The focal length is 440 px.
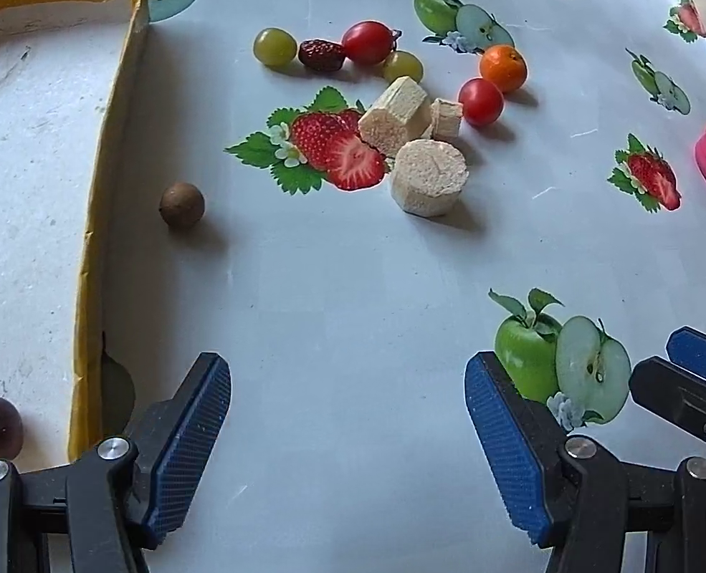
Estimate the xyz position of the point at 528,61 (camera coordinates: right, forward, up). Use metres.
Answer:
(0.145, 0.305, 0.180)

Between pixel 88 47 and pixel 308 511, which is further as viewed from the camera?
pixel 88 47

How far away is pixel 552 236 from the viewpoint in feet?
0.79

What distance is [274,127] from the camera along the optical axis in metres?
0.23

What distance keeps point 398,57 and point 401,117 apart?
62 mm

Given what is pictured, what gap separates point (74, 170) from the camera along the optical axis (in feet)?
0.61

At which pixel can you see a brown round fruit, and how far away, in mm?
(180,205), 178 mm

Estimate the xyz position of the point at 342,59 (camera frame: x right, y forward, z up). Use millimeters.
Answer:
(-6, 244, 138)

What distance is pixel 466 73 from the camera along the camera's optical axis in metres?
0.28

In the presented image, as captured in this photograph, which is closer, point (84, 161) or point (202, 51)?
point (84, 161)

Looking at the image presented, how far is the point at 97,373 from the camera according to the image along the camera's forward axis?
14.9 centimetres

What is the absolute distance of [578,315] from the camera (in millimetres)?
222

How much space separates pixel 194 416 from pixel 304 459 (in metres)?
0.09

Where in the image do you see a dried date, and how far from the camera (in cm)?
(321, 55), 23.6 cm

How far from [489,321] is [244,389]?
0.390 feet

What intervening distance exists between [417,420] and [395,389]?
0.055 feet

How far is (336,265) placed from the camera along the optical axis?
0.21 meters

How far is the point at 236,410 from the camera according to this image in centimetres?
17.3

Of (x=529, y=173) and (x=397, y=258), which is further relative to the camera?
(x=529, y=173)
